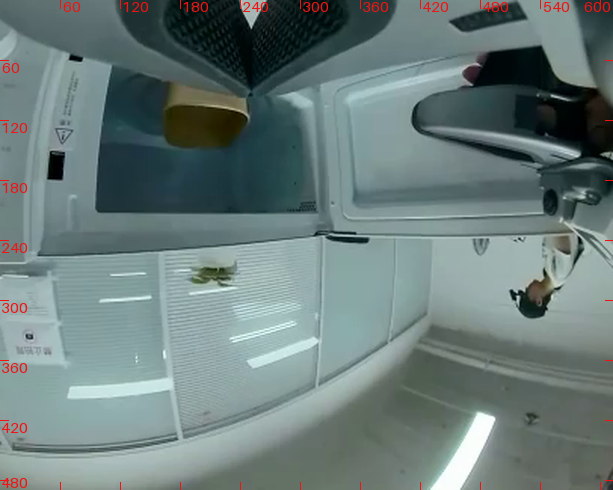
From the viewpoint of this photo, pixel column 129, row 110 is 9.9 inches away.
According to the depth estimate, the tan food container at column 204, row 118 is 12.4 inches from the camera.
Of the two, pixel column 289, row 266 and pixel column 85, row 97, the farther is pixel column 289, row 266.
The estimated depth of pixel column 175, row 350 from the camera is 41.7 inches.
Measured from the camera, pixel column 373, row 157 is 11.8 inches away.
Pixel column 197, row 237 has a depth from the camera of 7.6 inches.
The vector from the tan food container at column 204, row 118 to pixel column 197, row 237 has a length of 9.7 inches.
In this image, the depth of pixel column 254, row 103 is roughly 11.6 inches.
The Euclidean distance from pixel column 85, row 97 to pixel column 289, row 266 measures 55.6 inches.
